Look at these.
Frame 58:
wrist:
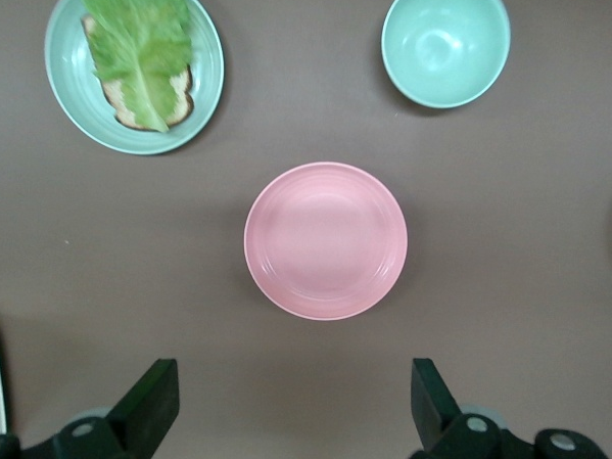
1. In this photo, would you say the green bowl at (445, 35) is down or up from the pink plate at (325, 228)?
up
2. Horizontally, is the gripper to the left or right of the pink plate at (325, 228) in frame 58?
left
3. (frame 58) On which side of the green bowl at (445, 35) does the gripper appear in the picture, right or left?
left
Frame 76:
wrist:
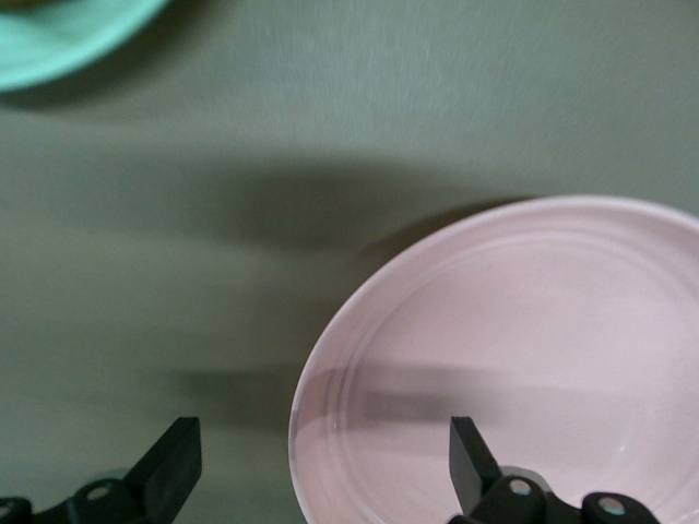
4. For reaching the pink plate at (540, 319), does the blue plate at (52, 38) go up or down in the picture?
down
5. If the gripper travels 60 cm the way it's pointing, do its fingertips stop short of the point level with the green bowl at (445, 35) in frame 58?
nope
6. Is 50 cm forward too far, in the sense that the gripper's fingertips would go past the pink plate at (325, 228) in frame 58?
yep
